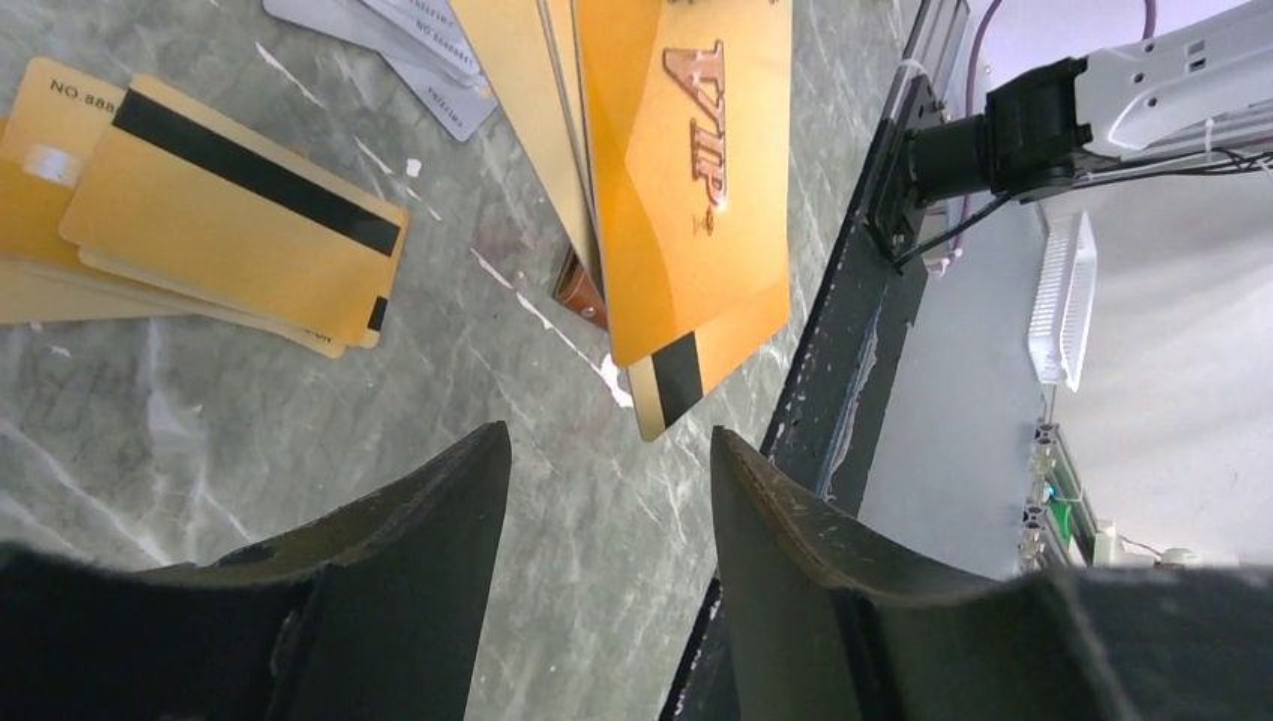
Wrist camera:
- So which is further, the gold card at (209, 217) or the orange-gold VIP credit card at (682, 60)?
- the gold card
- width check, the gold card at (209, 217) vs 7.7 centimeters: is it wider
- no
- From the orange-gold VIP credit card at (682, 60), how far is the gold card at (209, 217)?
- 0.165 meters
